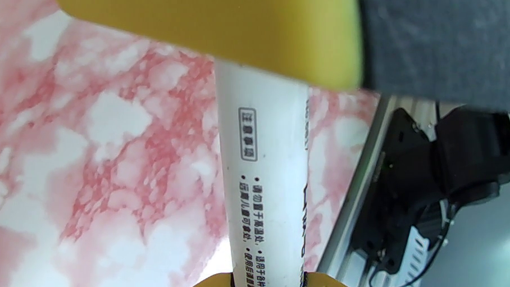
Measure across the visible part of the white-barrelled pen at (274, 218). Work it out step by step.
Actual size ≈ 1.5 cm
Endpoints: (227, 221), (305, 217)
Apparent size = √((305 − 227)² + (221 − 217)²) = 78 px
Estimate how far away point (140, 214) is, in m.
0.24
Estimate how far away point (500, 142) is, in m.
0.28
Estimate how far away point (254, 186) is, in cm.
6.3
